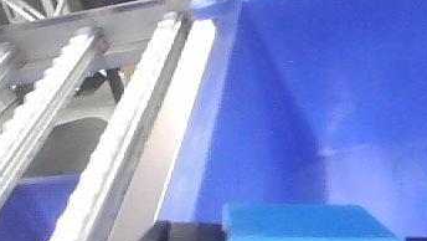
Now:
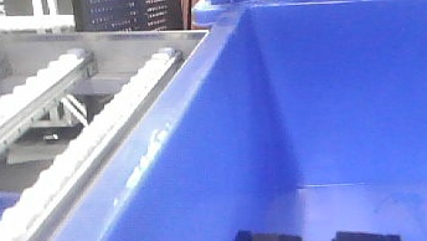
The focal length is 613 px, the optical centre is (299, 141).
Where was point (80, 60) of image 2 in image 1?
[90, 38]
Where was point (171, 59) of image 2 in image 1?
[177, 23]
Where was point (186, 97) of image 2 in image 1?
[203, 142]
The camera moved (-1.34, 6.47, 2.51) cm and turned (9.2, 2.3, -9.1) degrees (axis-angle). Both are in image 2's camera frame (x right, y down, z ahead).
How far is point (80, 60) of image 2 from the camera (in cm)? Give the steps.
Same point in image 1: (90, 38)
Lens distortion: small
Without the rotation = (90, 38) rotated by (-9.2, -2.3, 9.1) degrees = (77, 103)
Parallax in y = 103 - 60 = 43 px
Pixels from centre = 103 - 141 = -38 px
Depth = (focal length * move down - pixels from centre * move ahead) / parallax = (613 * 6.47 - (-38) * 2.51) / 43 = (3966.11 - (-95.38)) / 43 = 4061.49 / 43 = 94.5 cm
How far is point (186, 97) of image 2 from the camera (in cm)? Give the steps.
Same point in image 1: (203, 142)
Lens distortion: small
Without the rotation = (203, 142) rotated by (-9.2, -2.3, 9.1) degrees = (170, 224)
Parallax in y = 224 - 97 = 127 px
Pixels from centre = 224 - 141 = 83 px
Depth = (focal length * move down - pixels from centre * move ahead) / parallax = (613 * 6.47 - 83 * 2.51) / 127 = (3966.11 - 208.33) / 127 = 3757.78 / 127 = 29.6 cm
